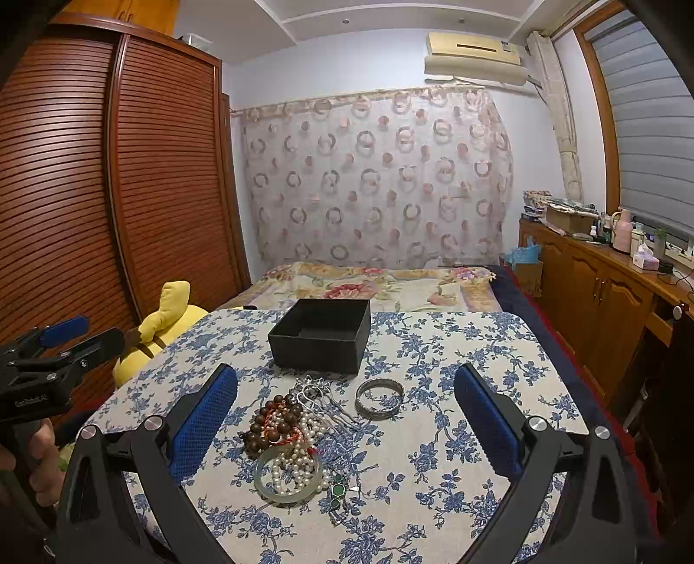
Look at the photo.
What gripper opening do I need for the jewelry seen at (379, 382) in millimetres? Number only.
60
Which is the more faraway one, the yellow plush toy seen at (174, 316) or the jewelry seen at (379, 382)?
yellow plush toy
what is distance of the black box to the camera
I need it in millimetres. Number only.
347
